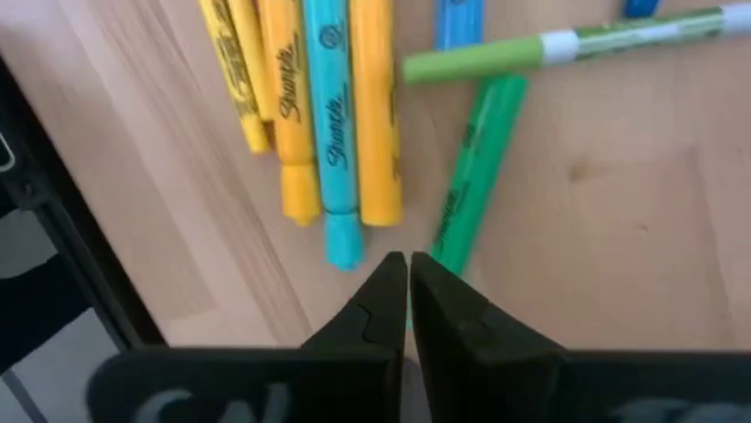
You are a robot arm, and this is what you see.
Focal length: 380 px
**how far is the green marker located at <567, 46> in front of gripper along the direction its pointing
I need it in mm.**
45mm

**How far would my fingertips travel in a straight line to get to the yellow marker located at <373, 145> in mm?**
66mm

**From the fingertips, how far forward (along the gripper axis) is the yellow highlighter located at <285, 59> in mm?**
69mm

**Sideways adjustment for the green marker located at <567, 46> in mm?**
right by 55mm

**I need to line up with the yellow highlighter located at <285, 59>. How far sideways in mm?**
left by 47mm

